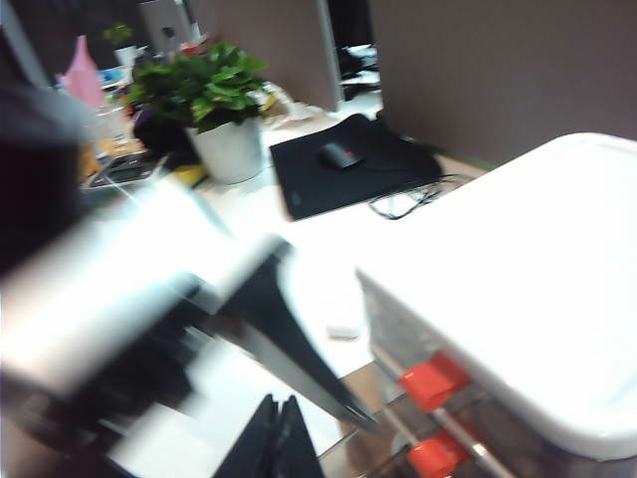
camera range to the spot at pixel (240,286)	20 cm
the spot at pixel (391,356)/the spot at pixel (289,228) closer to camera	the spot at pixel (391,356)
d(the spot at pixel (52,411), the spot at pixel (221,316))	7 cm
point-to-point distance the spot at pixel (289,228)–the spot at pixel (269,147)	36 cm
